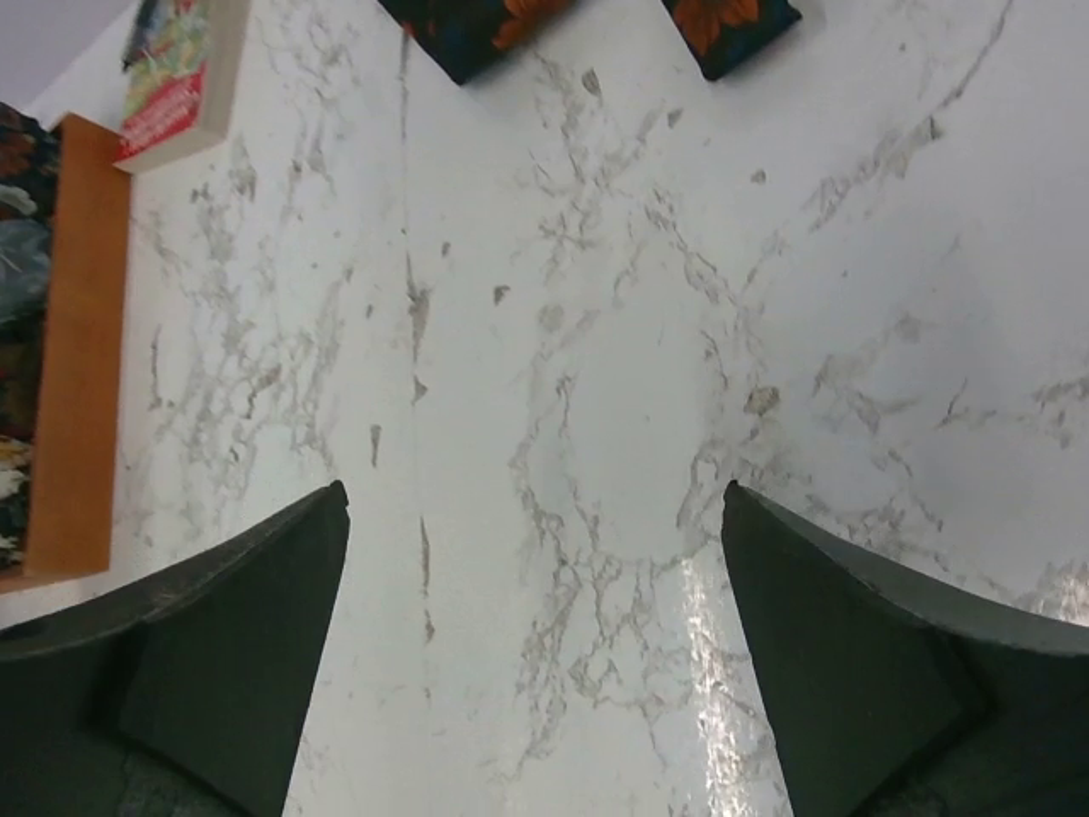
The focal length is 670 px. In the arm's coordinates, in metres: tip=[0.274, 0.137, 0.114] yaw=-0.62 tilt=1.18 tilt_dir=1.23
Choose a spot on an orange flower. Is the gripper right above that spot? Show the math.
Orange flower: at (693, 24)
Going straight down, the gripper lands at: (699, 524)
Offset right in the image ≈ 0.021 m
Offset up in the image ≈ 0.176 m
Image right, in the arm's axes = (cos(yaw), sin(yaw)) = (cos(-0.62), sin(-0.62)) = (0.814, -0.581)
Image up, in the arm's axes = (-sin(yaw), cos(yaw)) = (0.581, 0.814)
Move = offset right × image right + offset up × image up = 0.021 × (0.814, -0.581) + 0.176 × (0.581, 0.814) = (0.119, 0.131) m
Goal = tip + move = (0.274, 0.137) + (0.119, 0.131) = (0.393, 0.268) m
Distance to move = √(0.119² + 0.131²) = 0.177 m
Lined up (within 0.02 m)? 0.177 ≥ 0.02, so no
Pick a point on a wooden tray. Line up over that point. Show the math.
Wooden tray: at (70, 531)
Going straight down, the gripper lands at: (699, 524)
Offset right in the image ≈ -0.420 m
Offset up in the image ≈ 0.011 m
Image right, in the arm's axes = (cos(yaw), sin(yaw)) = (cos(-0.62), sin(-0.62)) = (0.814, -0.581)
Image up, in the arm's axes = (-sin(yaw), cos(yaw)) = (0.581, 0.814)
Move = offset right × image right + offset up × image up = -0.420 × (0.814, -0.581) + 0.011 × (0.581, 0.814) = (-0.335, 0.253) m
Goal = tip + move = (0.274, 0.137) + (-0.335, 0.253) = (-0.061, 0.390) m
Distance to move = √((-0.335)² + 0.253²) = 0.420 m
Lined up before the move (within 0.02 m)? 0.420 ≥ 0.02, so no
